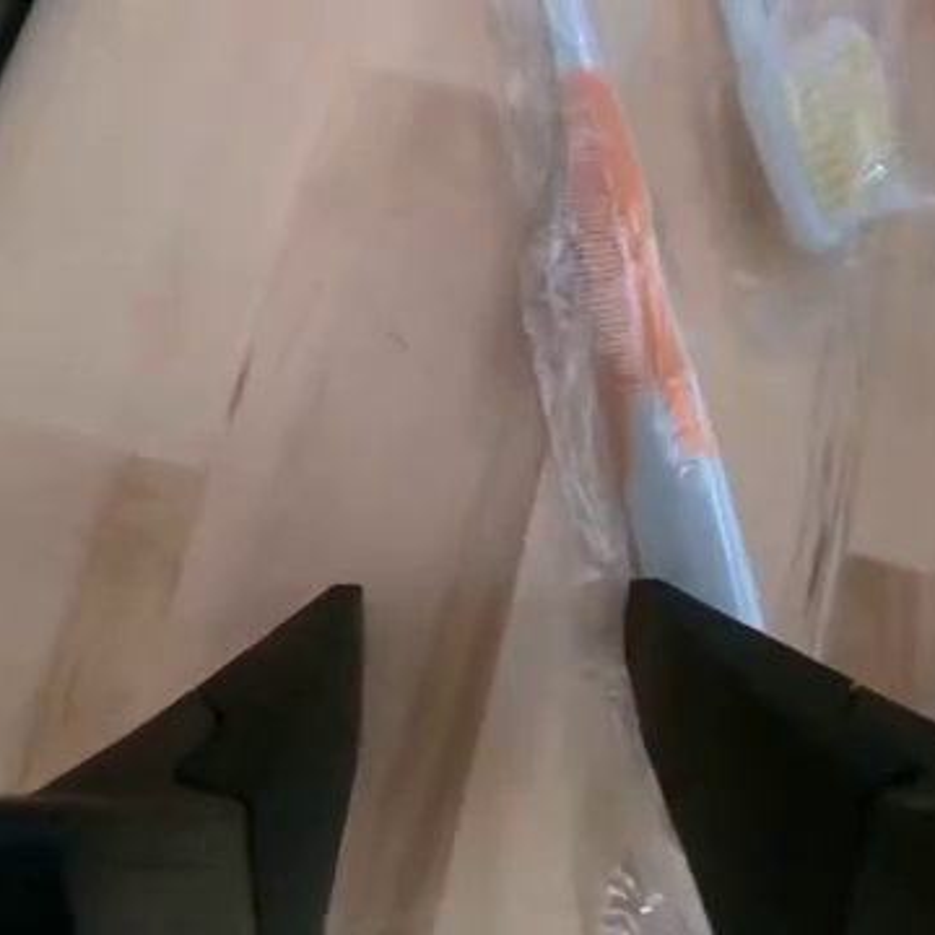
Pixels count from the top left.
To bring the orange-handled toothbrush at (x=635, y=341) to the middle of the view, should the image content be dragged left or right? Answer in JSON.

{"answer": "left"}

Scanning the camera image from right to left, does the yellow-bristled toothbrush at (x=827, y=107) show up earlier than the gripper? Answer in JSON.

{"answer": "yes"}

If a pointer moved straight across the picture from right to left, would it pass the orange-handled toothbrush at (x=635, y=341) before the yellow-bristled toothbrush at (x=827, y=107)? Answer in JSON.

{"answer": "no"}

